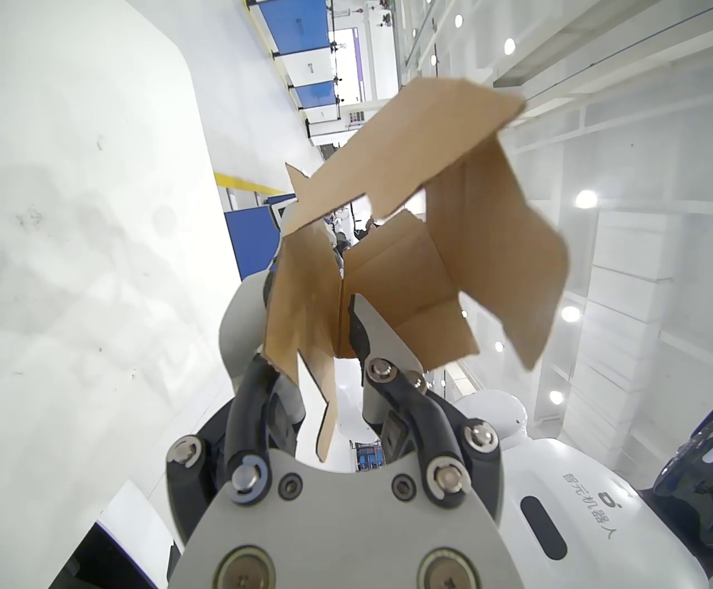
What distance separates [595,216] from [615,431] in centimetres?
351.6

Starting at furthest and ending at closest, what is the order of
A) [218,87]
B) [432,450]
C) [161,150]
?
[218,87]
[161,150]
[432,450]

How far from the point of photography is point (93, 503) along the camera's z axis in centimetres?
23.3

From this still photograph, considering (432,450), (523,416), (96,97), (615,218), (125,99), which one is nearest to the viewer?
(432,450)

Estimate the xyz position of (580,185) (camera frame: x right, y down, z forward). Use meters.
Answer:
(3.919, -1.955, 4.234)

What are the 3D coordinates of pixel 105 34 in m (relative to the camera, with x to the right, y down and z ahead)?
(-0.316, -0.348, 0.298)

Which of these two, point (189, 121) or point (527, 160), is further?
point (527, 160)

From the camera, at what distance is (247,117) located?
2833 millimetres

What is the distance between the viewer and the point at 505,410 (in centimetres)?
48.8

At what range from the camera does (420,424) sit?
0.071 metres

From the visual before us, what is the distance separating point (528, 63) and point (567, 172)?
2.001 meters

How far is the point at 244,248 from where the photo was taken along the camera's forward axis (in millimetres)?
1177

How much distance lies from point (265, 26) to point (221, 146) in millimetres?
2974

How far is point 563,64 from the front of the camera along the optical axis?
3960 mm

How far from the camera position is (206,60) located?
6.768 feet

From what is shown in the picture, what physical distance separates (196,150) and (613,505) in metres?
0.826

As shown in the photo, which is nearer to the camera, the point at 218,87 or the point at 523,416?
the point at 523,416

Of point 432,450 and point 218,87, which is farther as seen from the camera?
point 218,87

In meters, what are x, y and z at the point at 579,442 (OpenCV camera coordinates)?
(4.185, 2.528, 4.518)

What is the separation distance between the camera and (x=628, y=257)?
12.018 ft

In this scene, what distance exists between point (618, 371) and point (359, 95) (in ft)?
25.831

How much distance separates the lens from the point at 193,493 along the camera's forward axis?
6.1cm

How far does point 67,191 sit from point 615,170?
5805mm
